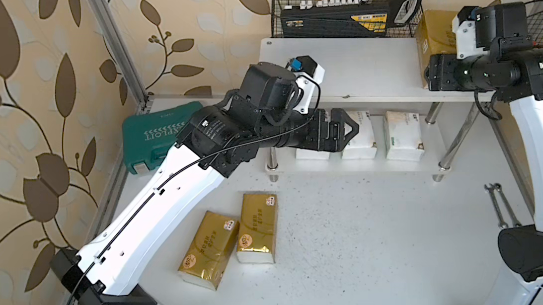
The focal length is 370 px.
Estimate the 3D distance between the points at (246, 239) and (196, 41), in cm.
60.7
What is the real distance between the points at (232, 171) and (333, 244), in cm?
52.3
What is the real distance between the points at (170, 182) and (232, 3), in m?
0.706
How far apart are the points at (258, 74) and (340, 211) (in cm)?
60.1
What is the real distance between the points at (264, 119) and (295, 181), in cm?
54.1
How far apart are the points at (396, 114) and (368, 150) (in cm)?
14.2
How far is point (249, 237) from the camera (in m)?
0.846
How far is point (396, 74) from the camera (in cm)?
78.6
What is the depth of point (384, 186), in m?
1.020
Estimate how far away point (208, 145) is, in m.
0.438
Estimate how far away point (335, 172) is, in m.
0.982
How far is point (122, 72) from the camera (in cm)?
115.5
